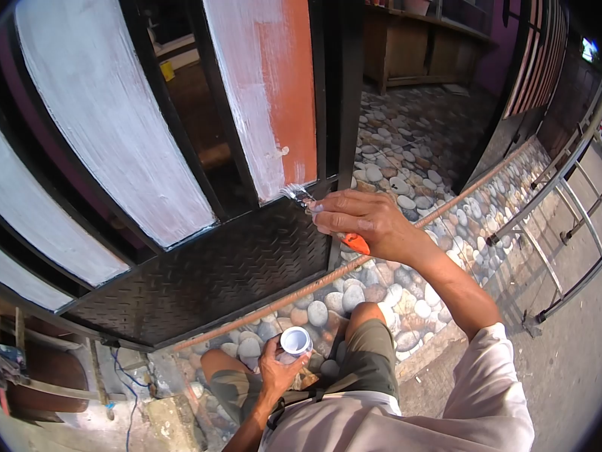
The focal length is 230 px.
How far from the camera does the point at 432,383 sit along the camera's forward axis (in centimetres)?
61.6

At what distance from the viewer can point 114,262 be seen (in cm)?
27.0

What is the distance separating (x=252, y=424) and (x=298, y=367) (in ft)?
0.497

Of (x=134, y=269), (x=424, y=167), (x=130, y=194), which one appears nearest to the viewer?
(x=130, y=194)

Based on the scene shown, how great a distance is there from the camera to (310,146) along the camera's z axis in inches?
11.96

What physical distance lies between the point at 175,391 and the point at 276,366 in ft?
2.021

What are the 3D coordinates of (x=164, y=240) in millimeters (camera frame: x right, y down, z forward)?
(-202, 21, 301)

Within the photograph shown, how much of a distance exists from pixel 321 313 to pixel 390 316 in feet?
0.826

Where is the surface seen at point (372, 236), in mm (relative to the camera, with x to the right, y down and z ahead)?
(72, 10, 225)

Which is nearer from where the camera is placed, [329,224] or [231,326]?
[329,224]

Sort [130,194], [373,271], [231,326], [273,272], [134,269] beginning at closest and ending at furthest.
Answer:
1. [130,194]
2. [134,269]
3. [273,272]
4. [231,326]
5. [373,271]

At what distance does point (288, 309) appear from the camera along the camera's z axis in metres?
0.739

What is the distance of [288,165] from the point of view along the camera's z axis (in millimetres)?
315

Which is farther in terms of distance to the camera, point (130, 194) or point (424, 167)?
point (424, 167)

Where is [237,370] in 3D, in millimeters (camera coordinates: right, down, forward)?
(-178, 414, 551)

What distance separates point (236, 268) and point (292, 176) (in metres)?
0.233

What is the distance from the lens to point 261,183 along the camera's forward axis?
31.6 centimetres

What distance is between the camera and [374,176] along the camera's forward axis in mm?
1014

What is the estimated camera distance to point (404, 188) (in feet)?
3.168

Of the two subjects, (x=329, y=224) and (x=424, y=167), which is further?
(x=424, y=167)

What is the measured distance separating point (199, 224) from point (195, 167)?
10.4 cm

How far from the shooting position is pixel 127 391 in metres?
0.617

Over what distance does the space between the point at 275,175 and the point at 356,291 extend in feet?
1.913
